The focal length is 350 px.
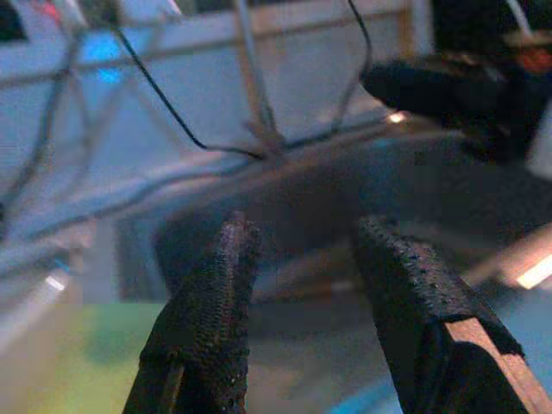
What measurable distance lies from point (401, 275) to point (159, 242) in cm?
37.2

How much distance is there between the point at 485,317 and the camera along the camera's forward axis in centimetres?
6.1

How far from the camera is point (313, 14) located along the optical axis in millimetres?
564

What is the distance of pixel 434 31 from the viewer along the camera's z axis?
56.8 centimetres

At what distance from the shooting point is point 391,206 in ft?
1.97

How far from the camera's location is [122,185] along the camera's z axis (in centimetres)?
52.2

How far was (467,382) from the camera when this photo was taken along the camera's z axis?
0.06 metres

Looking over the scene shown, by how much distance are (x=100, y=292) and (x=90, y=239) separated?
0.15 metres

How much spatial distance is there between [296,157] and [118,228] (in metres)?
0.28

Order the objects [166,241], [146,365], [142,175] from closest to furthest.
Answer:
[146,365] < [166,241] < [142,175]

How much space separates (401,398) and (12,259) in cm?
48.6

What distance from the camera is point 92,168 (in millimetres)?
503

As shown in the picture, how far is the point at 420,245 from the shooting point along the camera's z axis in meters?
0.08

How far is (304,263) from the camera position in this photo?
0.56 m

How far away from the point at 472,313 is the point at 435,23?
2.078 feet

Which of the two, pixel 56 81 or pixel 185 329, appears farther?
pixel 56 81

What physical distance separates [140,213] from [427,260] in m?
0.45

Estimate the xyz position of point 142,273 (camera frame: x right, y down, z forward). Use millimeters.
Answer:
(-121, 59, 311)

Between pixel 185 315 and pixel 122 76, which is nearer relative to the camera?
pixel 185 315

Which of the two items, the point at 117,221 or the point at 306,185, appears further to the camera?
the point at 306,185

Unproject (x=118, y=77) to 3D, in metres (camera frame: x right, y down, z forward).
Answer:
(-0.220, -0.180, 0.477)

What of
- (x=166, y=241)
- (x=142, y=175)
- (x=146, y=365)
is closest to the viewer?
(x=146, y=365)

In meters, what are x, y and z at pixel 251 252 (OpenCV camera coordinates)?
(-0.007, 0.011, 0.091)
